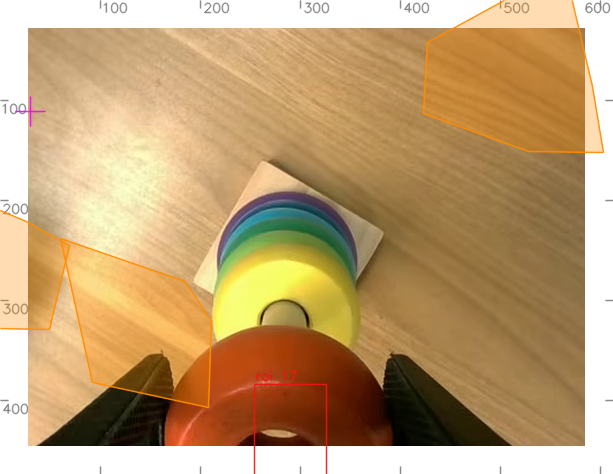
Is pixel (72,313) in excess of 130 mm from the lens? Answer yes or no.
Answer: yes
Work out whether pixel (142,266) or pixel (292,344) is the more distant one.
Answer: pixel (142,266)
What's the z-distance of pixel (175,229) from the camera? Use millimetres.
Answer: 277
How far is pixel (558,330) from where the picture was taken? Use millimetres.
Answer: 294
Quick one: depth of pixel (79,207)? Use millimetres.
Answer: 273
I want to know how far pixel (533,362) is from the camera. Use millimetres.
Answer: 297
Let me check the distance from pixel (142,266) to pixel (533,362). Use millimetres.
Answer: 258
